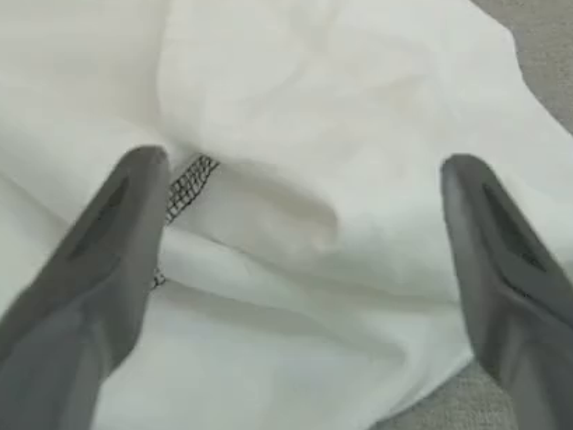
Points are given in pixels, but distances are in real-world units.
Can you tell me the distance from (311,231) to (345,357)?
3.5cm

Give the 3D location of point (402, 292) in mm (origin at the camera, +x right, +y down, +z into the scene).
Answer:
(28, 18, 168)

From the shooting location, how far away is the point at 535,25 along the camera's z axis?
271 millimetres

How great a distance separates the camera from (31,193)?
21.4 cm

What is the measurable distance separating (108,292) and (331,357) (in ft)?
0.341

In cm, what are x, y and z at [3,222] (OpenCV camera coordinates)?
(-8.8, 0.2, 21.8)

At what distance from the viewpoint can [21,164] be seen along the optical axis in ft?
0.690

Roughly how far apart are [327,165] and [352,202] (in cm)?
1.4

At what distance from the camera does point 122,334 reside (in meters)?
0.088

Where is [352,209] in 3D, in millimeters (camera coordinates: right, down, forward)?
(15, -2, 159)

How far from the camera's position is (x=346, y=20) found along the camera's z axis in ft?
0.676

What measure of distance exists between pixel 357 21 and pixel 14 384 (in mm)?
162

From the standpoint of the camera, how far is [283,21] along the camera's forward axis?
20.9 centimetres

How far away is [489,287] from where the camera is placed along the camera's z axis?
8.6 cm

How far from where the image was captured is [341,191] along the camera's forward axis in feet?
0.534

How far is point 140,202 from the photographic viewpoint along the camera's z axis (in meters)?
0.096

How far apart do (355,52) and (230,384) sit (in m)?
0.098
